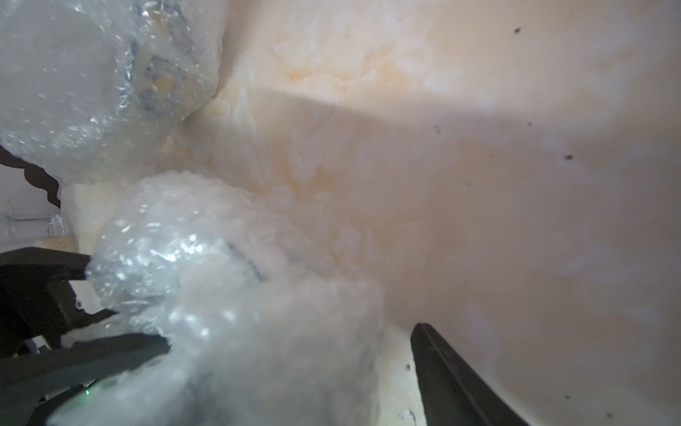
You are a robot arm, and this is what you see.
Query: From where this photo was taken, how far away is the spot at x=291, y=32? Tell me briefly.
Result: Approximately 5.6 in.
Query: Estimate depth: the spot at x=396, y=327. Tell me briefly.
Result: It's 4.4 in away.
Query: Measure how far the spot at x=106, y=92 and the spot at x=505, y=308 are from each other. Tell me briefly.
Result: Estimated: 8.3 in.
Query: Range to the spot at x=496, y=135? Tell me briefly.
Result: Looks like 3.6 in.
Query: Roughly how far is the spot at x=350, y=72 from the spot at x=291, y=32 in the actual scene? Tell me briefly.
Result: I'd say 2.0 in.
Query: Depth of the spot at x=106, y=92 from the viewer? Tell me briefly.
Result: The spot at x=106, y=92 sits about 5.0 in away.
